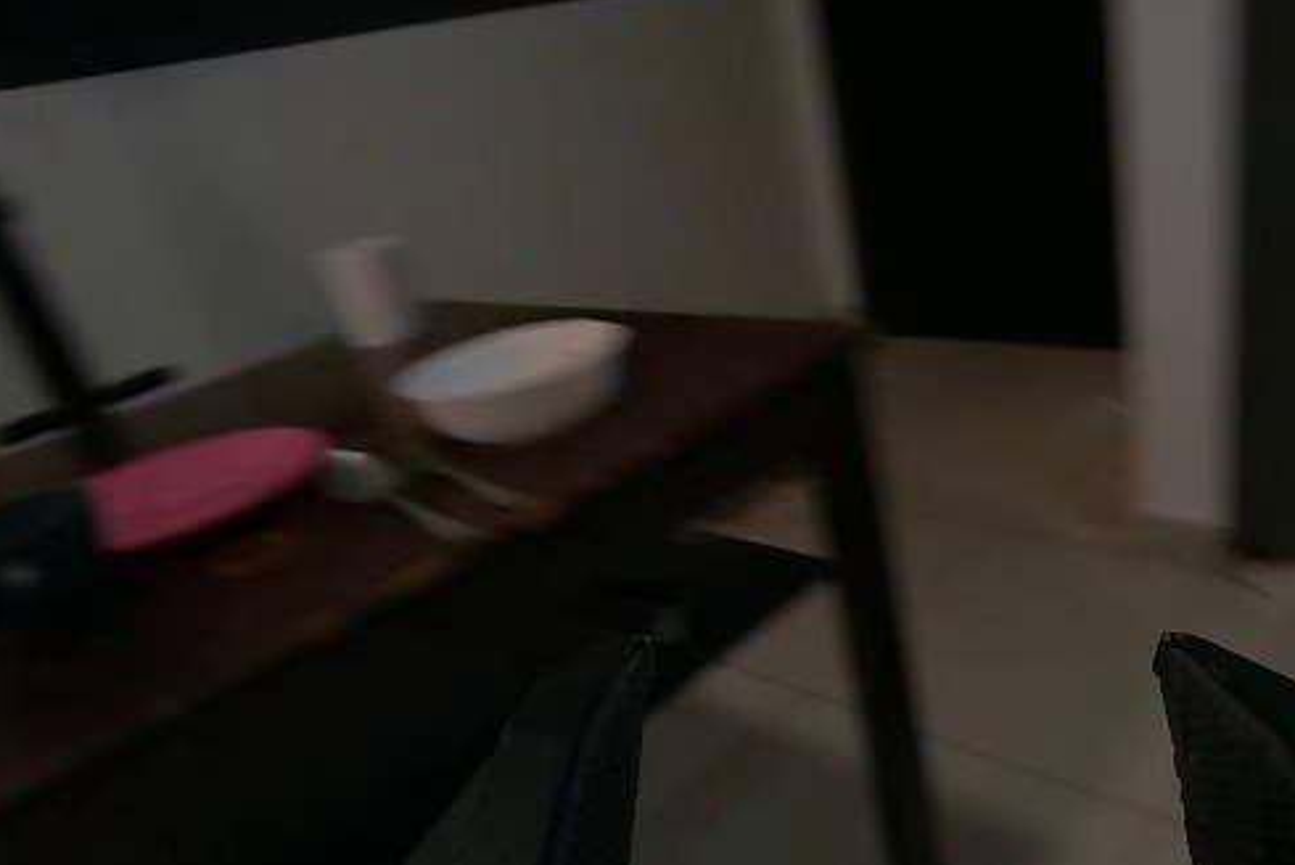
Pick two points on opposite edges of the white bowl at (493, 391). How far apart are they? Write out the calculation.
Physical span ≈ 14.0 cm
Endpoints: (422, 415), (625, 348)
Apparent span = √((625 - 422)² + (415 - 348)²) = 214 px
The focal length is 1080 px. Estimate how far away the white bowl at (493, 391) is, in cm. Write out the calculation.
Distance from the camera = focal length × physical span / apparent span = 1080 × 14.0 / 214 = 70.7 cm
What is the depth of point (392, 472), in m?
0.701
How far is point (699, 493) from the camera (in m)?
0.704
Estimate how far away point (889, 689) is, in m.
0.931
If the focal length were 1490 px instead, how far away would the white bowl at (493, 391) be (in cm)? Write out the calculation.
Distance from the camera = focal length × physical span / apparent span = 1490 × 14.0 / 214 = 97.5 cm
